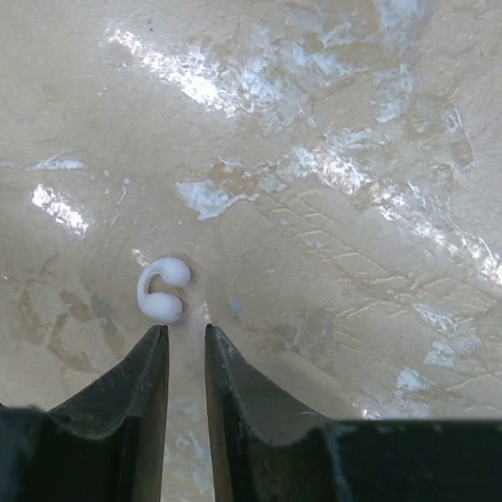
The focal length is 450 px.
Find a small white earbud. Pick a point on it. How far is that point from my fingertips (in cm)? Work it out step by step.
Where the fingertips would meet: at (185, 335), depth ≈ 14.9 cm
Small white earbud: at (164, 308), depth ≈ 19.8 cm
Ahead = object depth − fingertip depth = 19.8 − 14.9 = 4.9 cm
Right of the fingertips ≈ -1.0 cm
Down from the fingertips ≈ -0.6 cm
Total distance = √(ahead² + right² + down²) = √(4.9² + (-1.0)² + (-0.6)²) = 5.0 cm
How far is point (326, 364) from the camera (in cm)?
18.7
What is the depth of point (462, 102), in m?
0.17
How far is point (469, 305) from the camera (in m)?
0.17
